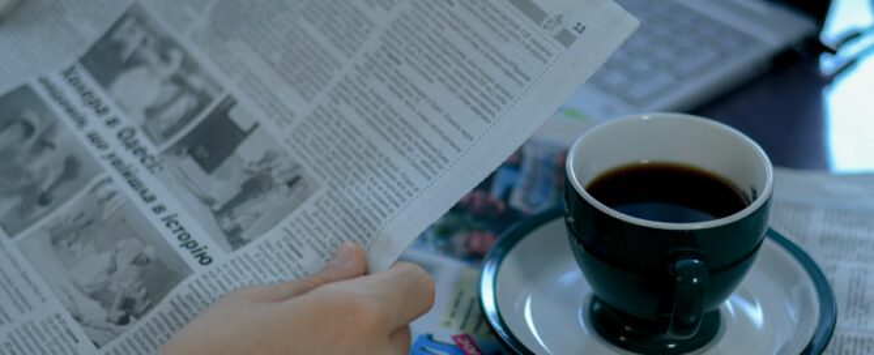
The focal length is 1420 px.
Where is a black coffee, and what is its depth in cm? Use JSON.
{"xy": [668, 193], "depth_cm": 62.2}
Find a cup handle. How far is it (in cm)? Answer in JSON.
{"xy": [687, 296], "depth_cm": 56.5}
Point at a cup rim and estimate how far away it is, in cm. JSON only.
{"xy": [669, 225], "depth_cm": 55.8}
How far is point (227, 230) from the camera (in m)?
0.636
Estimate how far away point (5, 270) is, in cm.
64.3
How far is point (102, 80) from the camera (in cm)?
70.5
